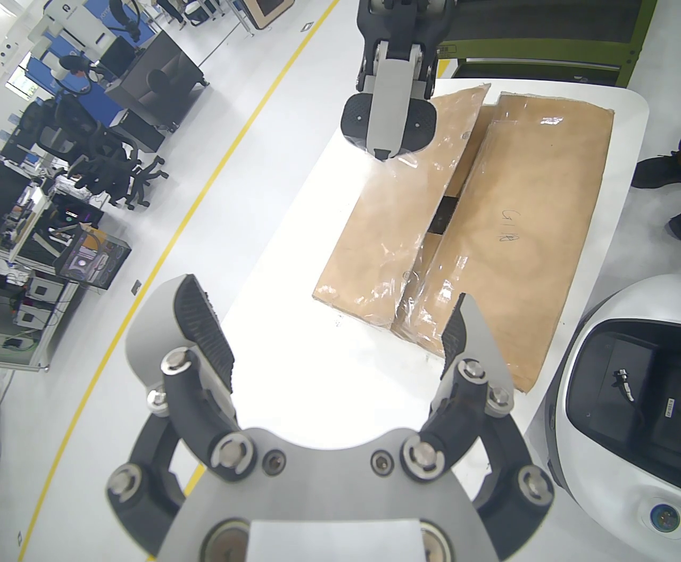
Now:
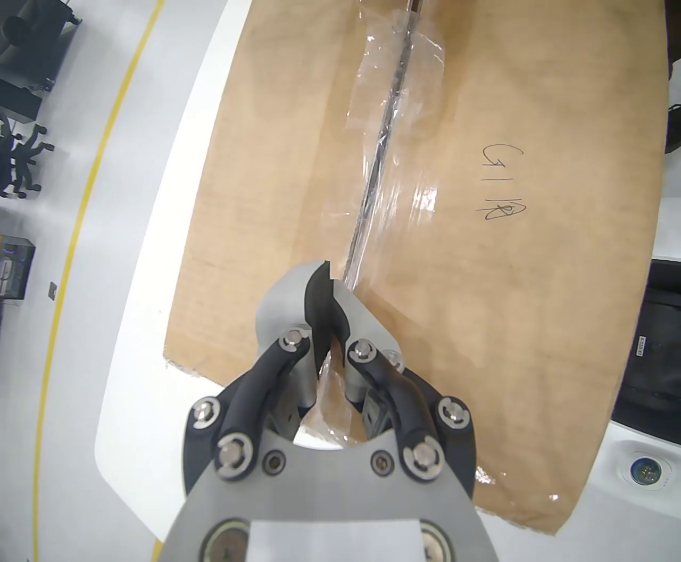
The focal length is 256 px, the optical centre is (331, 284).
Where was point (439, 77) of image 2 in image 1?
[484, 179]
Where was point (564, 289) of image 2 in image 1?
[535, 271]
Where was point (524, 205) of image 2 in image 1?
[519, 236]
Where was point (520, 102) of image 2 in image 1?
[521, 193]
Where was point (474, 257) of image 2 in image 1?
[494, 256]
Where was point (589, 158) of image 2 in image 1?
[550, 218]
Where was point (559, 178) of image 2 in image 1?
[535, 226]
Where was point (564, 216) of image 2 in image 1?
[536, 241]
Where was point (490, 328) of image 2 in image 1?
[499, 287]
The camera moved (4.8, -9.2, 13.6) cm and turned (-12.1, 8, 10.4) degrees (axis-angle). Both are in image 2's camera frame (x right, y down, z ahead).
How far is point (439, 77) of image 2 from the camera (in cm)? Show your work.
Same point in image 1: (484, 179)
Lens distortion: too large to triangulate
Depth: about 12.1 cm
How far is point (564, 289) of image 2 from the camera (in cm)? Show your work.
Same point in image 1: (535, 271)
Lens distortion: too large to triangulate
Depth: about 9.8 cm
